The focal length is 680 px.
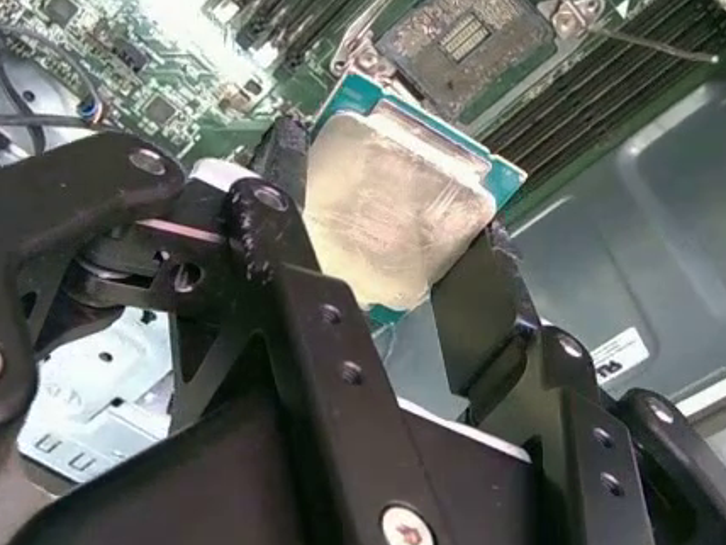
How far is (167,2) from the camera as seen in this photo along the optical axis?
27.7 centimetres

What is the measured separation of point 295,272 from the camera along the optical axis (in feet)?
0.299

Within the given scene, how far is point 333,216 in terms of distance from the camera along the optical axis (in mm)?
146

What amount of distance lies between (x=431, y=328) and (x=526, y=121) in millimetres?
112

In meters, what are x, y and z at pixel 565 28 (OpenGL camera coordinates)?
(0.085, 0.102, -0.280)

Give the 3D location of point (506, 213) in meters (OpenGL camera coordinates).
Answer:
(0.071, 0.030, -0.338)

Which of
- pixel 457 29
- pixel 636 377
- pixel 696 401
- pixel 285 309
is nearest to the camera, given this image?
pixel 285 309

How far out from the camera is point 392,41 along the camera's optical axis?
0.932 feet

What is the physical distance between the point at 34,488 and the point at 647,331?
0.228m

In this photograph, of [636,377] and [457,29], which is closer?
[636,377]

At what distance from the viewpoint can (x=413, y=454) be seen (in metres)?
0.073

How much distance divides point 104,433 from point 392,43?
0.223m

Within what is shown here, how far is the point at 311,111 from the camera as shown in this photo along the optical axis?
1.009ft

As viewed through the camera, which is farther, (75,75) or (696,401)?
(75,75)

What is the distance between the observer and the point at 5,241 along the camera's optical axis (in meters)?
0.074

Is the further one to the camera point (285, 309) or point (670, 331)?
point (670, 331)

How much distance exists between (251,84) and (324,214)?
0.570 feet

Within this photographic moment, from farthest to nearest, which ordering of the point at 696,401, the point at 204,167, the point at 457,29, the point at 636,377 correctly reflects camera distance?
the point at 457,29, the point at 636,377, the point at 696,401, the point at 204,167

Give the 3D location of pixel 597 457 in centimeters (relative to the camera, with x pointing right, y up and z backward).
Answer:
(3.1, -2.4, -9.0)

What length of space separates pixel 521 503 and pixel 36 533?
0.184 ft

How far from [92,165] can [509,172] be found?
0.281 feet

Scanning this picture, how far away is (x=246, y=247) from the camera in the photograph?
3.83 inches

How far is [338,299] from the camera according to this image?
0.296ft
